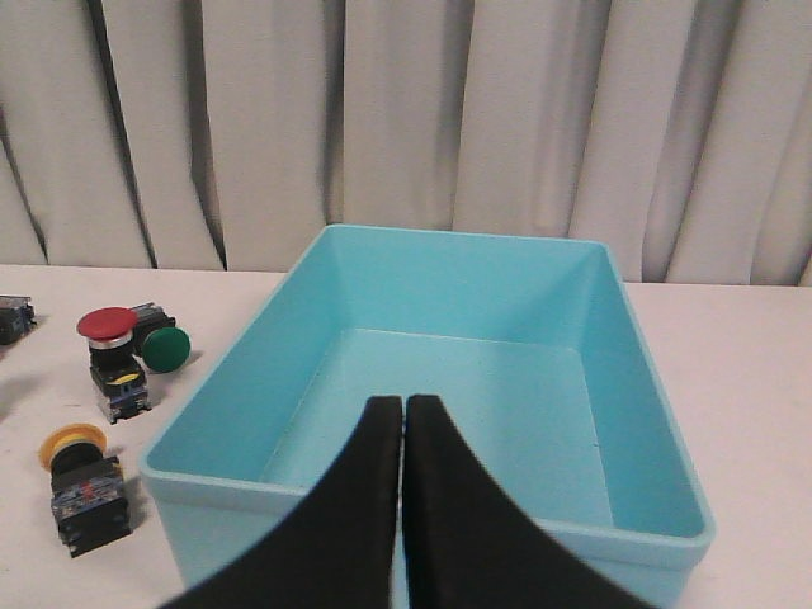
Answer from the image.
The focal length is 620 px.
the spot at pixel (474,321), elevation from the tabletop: 2.5 cm
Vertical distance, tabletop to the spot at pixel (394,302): 3.6 cm
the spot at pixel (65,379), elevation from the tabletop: 0.0 cm
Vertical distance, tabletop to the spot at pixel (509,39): 24.8 cm
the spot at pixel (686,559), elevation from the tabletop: 9.7 cm
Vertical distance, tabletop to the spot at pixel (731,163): 14.3 cm
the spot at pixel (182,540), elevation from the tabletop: 6.3 cm
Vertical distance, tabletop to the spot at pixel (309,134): 15.8 cm
